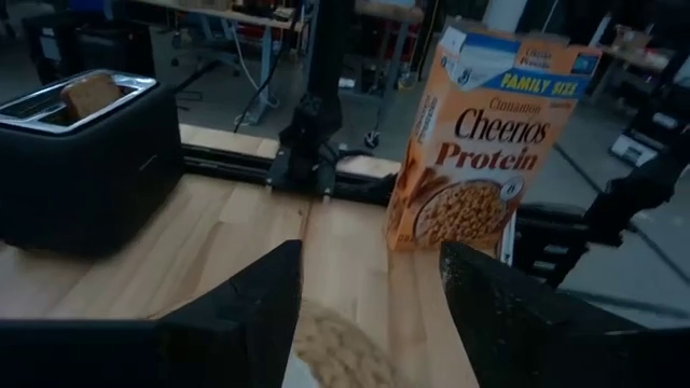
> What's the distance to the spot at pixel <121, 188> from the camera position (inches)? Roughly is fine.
17
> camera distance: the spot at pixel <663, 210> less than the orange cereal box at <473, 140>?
no
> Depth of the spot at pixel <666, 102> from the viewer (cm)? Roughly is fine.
322
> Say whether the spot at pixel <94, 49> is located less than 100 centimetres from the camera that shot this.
no
